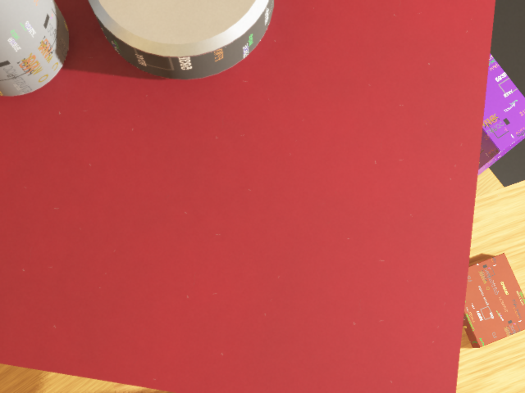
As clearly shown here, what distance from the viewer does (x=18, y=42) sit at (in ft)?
0.972

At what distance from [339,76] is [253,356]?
135mm

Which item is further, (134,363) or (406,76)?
(406,76)

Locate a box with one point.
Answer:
(492,302)

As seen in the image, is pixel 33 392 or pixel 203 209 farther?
pixel 33 392

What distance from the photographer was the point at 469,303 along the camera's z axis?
814mm

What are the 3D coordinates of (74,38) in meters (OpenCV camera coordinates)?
(-0.090, -0.075, 0.349)

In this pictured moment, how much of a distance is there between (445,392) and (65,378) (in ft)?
1.970

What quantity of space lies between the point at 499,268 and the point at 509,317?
0.055 meters

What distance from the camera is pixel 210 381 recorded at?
0.315 m

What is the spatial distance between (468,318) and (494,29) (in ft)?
3.658

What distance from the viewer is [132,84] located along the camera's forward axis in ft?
1.128

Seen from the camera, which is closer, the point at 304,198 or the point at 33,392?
the point at 304,198

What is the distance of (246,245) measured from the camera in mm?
328

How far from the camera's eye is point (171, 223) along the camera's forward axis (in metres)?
0.330

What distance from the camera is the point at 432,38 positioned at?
0.350m

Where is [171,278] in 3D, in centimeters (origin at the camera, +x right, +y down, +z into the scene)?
(-4.0, 3.7, 32.4)

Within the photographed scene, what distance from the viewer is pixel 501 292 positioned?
817mm
